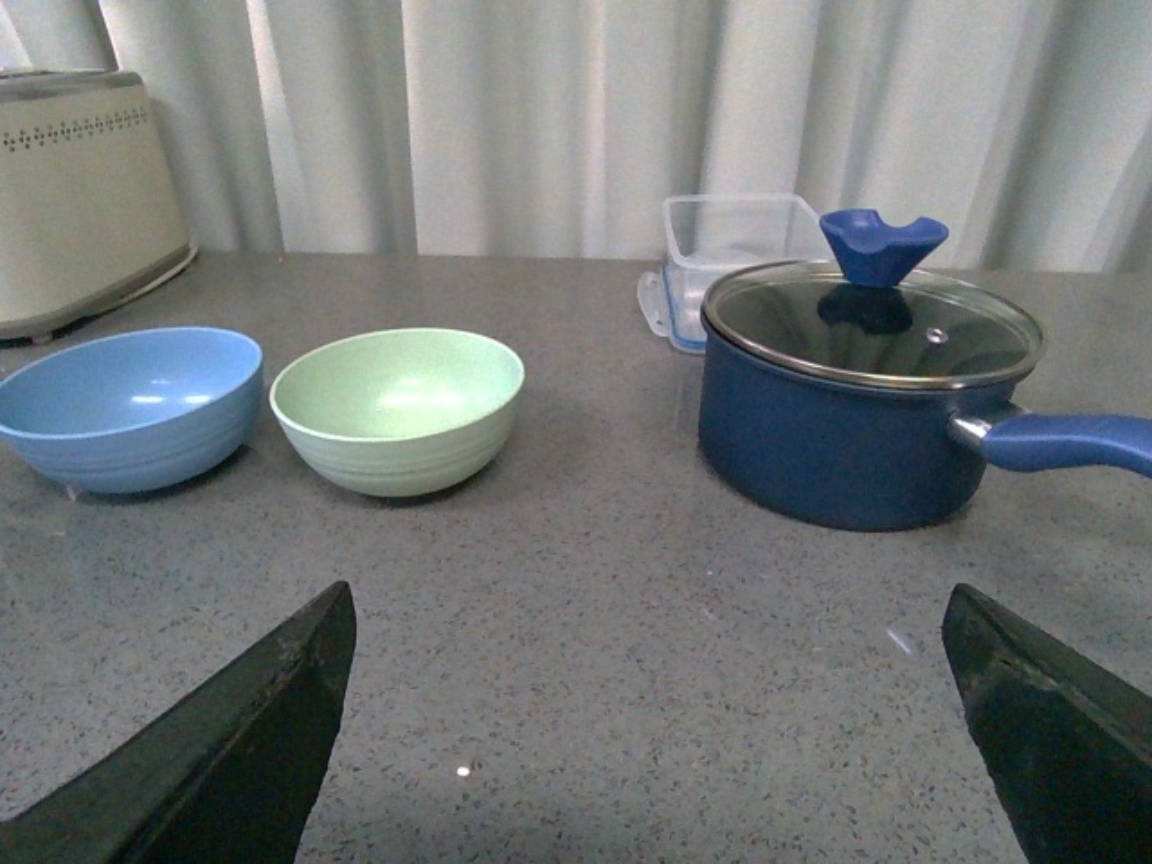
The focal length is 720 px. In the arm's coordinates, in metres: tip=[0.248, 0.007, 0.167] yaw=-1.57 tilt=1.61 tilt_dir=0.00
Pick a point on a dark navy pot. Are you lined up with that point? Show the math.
Dark navy pot: pixel (864, 386)
Where the gripper would land if lowered straight down: below the image
Error right in the image ≈ 0.118 m
Error up in the image ≈ 0.217 m
Image right, in the arm's axes = (cos(yaw), sin(yaw)) = (cos(-1.57), sin(-1.57)) = (0.001, -1.000)
Image up, in the arm's axes = (-sin(yaw), cos(yaw)) = (1.000, 0.001)
Move = error right * image right + error up * image up = 0.118 * (0.001, -1.000) + 0.217 * (1.000, 0.001) = (0.217, -0.118) m
New position = tip + move = (0.248, 0.007) + (0.217, -0.118) = (0.465, -0.111) m
Length of the move = sqrt(0.217^2 + (-0.118)^2) = 0.247 m
Lined up (within 0.02 m)? 0.247 >= 0.02, so no
